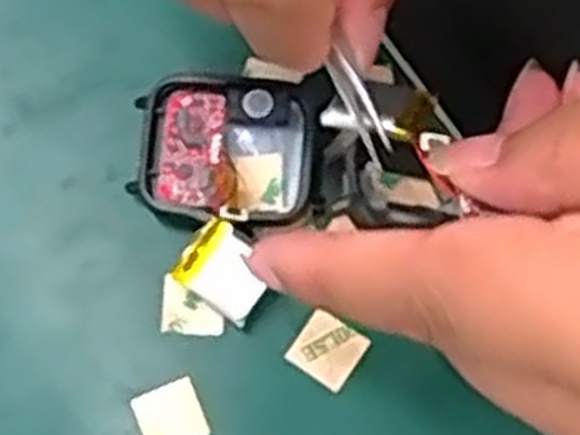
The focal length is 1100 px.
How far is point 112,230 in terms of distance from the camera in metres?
0.281

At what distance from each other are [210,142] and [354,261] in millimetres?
81

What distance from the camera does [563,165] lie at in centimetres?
21.2

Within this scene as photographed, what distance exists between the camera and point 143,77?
293 millimetres

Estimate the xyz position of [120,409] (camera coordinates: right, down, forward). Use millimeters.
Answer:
(-42, 47, 268)

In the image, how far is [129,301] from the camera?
0.276 metres

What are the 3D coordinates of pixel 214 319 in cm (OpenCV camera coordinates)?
(-1.9, 2.5, 27.2)

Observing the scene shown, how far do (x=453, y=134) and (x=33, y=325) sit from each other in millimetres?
114

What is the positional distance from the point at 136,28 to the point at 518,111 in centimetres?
10.6

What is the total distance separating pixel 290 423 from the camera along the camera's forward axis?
26.7 cm

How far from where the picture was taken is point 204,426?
0.872 feet

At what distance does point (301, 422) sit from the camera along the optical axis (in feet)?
0.875

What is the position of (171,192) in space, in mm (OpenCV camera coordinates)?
(-29, -6, 273)

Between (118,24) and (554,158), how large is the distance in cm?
13.5

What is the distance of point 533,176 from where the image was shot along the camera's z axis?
217mm

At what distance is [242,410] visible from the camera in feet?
0.877
